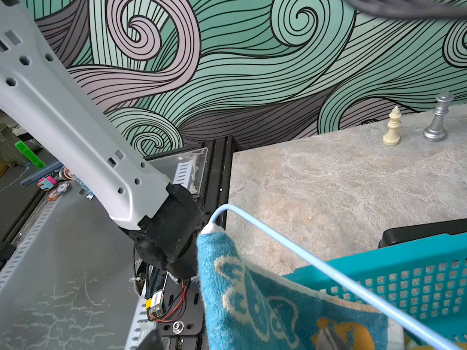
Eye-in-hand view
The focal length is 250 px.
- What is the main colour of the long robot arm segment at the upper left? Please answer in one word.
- White
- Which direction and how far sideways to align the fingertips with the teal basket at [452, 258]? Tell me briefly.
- 7.5 inches to the right, more or less.
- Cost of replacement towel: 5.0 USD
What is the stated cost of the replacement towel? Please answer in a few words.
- 5.0 USD
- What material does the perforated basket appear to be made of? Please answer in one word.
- Plastic
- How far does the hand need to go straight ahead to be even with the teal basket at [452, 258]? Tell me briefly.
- 4.6 inches along the approach axis.
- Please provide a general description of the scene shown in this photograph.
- A robot arm extends over a work area beside a stone-patterned surface, on which two chess pieces stand near a wall decorated with swirling wave patterns. In the foreground, a patterned blue towel appears beside a thin light-blue rod, with a perforated basket on the right.
